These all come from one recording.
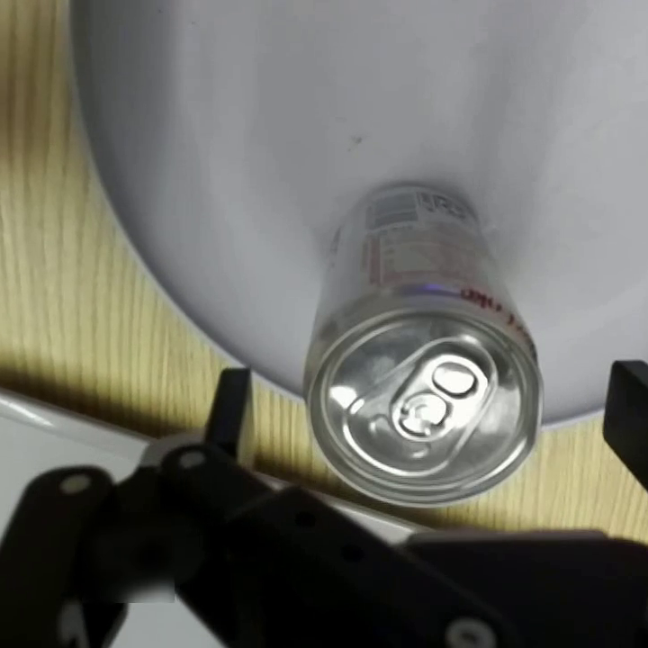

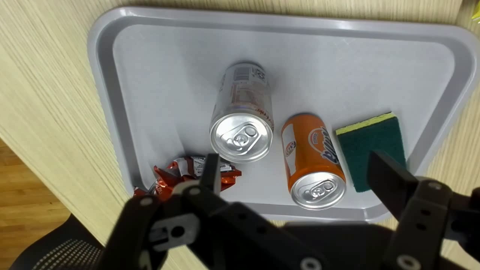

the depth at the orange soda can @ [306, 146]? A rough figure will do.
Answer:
278 millimetres.
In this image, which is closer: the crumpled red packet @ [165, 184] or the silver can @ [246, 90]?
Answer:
The silver can.
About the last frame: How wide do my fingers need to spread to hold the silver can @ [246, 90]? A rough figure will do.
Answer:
52 millimetres.
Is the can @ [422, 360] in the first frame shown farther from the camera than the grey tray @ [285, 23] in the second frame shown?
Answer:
No.
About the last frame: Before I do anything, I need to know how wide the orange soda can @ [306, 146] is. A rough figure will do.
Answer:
52 millimetres.
